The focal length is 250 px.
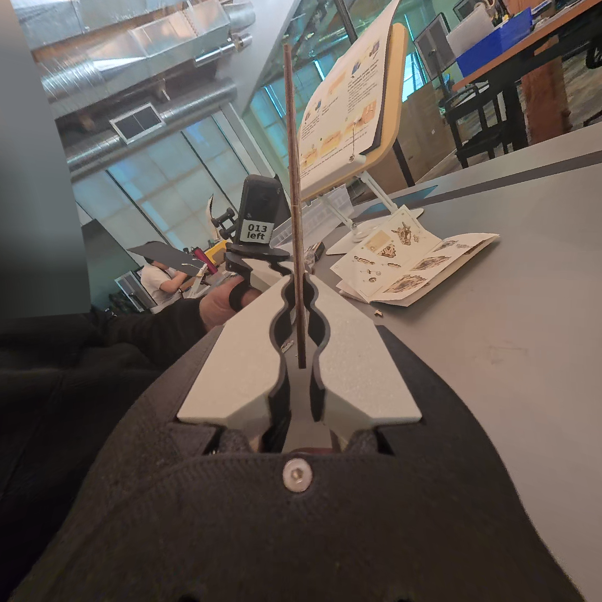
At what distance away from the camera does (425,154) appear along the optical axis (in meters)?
3.38

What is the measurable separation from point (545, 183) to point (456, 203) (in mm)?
136

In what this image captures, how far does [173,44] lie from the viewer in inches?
112.85

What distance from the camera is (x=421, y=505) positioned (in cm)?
4.6

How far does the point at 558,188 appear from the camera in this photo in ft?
1.14

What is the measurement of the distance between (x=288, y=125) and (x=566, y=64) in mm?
6246

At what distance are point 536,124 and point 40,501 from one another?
3.19 m

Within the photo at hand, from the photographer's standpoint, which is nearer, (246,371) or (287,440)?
(246,371)

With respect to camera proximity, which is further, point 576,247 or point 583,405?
point 576,247

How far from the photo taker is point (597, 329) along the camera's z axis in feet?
0.59

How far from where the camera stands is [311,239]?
33.30 inches

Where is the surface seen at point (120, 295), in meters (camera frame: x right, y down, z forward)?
(-1.566, -0.045, 2.196)

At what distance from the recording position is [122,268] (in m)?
3.39

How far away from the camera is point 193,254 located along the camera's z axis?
1.78m

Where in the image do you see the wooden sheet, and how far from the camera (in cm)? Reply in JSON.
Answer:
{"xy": [294, 202], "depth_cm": 11.4}

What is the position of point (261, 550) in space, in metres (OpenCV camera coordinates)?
(-0.006, 0.040, 0.041)

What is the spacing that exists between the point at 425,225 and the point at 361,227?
0.24 m

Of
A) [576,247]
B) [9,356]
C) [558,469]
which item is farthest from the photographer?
[576,247]
